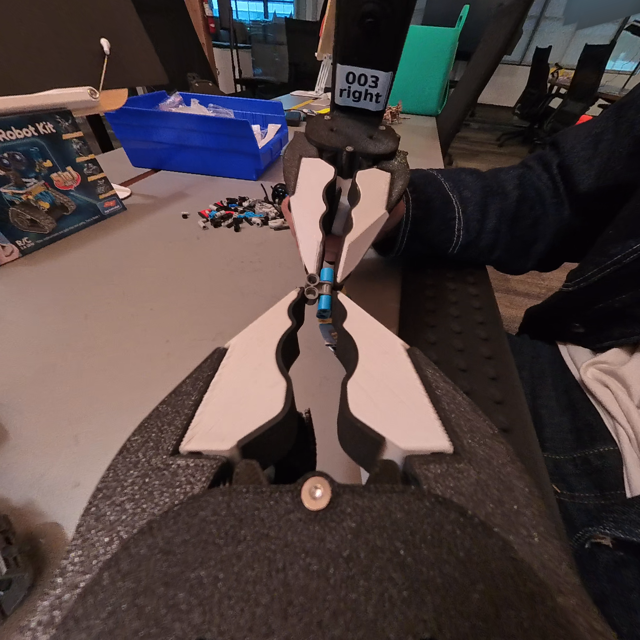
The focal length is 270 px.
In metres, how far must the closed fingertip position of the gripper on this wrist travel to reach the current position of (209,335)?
0.151

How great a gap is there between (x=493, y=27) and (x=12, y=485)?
1437mm

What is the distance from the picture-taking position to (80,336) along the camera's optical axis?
0.812 ft

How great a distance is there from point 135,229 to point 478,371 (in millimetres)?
457

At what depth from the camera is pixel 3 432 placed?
0.187 m

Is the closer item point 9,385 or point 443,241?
point 9,385

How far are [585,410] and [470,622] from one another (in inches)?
14.03

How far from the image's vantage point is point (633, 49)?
374.4 cm

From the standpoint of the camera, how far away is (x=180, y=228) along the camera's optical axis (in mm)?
393

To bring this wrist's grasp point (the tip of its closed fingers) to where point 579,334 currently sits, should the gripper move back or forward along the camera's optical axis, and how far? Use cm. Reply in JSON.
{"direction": "forward", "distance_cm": 18.1}

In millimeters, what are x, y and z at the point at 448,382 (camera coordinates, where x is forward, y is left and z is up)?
(81, -39, -19)

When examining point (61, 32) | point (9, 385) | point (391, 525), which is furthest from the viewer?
point (61, 32)

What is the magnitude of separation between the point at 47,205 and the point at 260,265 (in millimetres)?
277

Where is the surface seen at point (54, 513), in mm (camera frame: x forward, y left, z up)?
(157, 156, -113)

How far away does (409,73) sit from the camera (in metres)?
1.073

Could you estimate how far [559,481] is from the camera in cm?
25.9

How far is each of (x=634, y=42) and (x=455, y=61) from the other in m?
2.348

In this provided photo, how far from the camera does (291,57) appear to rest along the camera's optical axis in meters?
2.694

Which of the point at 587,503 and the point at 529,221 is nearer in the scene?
the point at 587,503

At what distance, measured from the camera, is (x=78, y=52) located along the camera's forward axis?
0.346 m

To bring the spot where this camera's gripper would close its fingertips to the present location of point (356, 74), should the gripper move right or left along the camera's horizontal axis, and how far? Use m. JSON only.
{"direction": "right", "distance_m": 0.025}

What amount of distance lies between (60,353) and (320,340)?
228mm

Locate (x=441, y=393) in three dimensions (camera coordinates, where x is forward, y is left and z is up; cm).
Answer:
(7.7, -3.5, -2.1)

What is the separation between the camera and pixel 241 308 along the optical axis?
11.20 inches

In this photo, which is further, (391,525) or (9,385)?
(9,385)

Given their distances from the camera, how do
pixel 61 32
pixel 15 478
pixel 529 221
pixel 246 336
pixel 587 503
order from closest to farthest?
pixel 246 336 → pixel 15 478 → pixel 587 503 → pixel 529 221 → pixel 61 32

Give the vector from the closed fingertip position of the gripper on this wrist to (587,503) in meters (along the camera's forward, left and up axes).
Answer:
(0.085, -0.236, -0.177)
